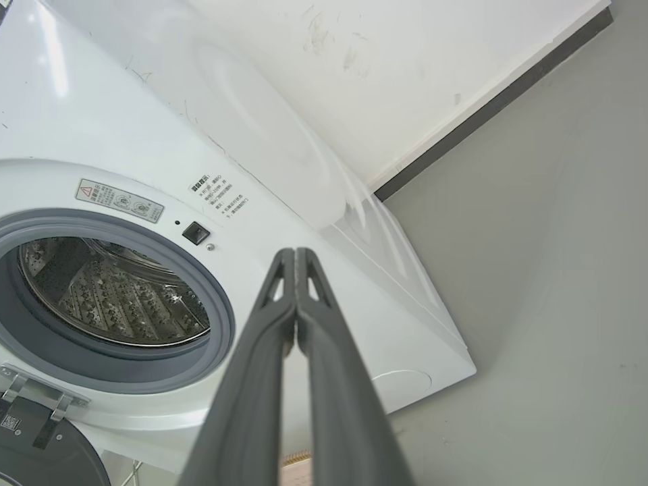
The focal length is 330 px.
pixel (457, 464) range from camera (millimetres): 499
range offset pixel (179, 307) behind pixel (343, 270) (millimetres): 430
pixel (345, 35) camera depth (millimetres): 779
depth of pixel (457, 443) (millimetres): 516
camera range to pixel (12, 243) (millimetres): 330
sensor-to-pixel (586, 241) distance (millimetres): 567
